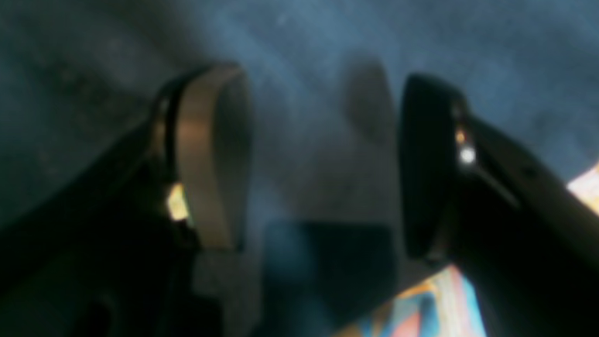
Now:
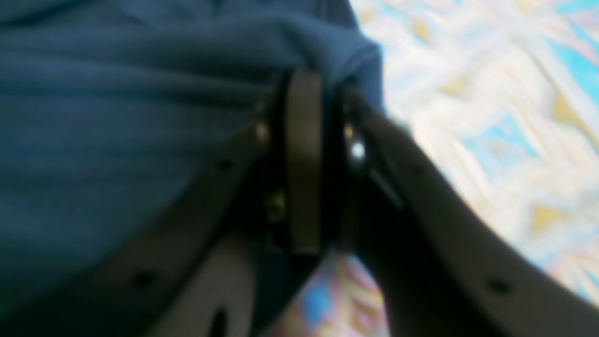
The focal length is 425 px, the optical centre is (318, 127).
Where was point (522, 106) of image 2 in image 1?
out of view
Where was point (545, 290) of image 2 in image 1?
on the gripper
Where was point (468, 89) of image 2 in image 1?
out of view
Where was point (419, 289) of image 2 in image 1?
on the gripper
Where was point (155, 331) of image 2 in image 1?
on the gripper
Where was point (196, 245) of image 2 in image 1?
on the gripper
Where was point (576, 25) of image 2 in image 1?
out of view
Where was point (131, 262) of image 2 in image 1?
on the gripper
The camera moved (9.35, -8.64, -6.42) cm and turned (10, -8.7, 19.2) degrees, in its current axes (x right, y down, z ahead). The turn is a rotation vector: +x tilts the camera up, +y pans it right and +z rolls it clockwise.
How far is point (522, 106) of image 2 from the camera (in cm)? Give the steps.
Same point in image 1: out of view, so can't triangulate
Estimated depth ~ 19.9 cm
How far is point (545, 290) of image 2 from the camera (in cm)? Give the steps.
Same point in image 1: it moves with the camera, so can't triangulate
Estimated depth ~ 5.5 cm
